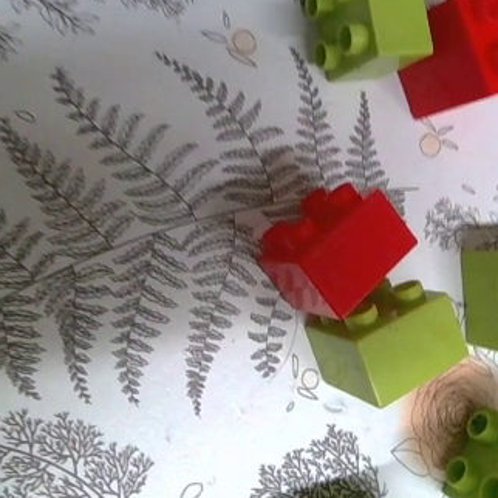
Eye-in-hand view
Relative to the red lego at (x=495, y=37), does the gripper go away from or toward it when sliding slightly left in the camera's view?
away from

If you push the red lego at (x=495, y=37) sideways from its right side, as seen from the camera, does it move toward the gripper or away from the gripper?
toward the gripper

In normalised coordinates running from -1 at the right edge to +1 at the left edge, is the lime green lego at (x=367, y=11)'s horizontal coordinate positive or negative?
negative

